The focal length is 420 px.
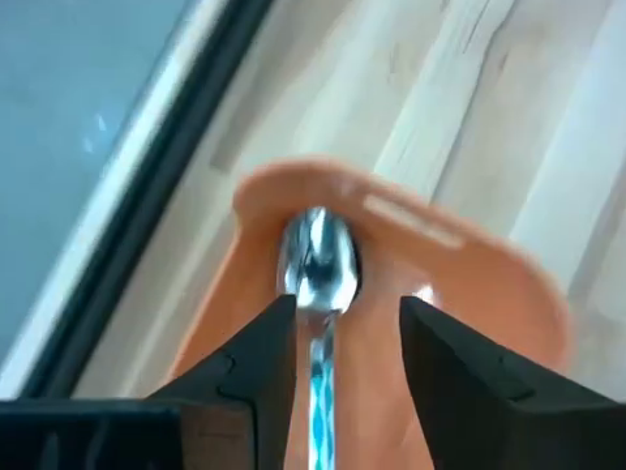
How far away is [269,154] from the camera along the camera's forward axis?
0.24m

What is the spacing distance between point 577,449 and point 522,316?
0.481ft

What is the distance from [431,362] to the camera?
84mm

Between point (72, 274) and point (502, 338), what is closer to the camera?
point (502, 338)

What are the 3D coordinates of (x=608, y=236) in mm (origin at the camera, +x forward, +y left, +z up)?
(244, -172, -1)

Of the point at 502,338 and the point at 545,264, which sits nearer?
the point at 502,338

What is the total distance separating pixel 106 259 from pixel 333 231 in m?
0.12

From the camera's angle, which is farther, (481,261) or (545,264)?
(545,264)

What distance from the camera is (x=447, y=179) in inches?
9.67

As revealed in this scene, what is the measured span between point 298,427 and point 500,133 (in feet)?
0.67

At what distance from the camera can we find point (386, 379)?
23.5 centimetres

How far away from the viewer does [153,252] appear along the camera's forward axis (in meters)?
0.24

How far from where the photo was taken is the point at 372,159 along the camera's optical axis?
9.67 inches

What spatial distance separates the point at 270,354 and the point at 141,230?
18.6 centimetres

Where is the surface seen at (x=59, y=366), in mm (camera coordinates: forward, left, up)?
(220, 134, -69)

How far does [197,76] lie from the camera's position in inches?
9.21

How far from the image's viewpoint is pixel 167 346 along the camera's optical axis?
9.23 inches

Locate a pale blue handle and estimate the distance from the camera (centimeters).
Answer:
(322, 402), 22.2 centimeters
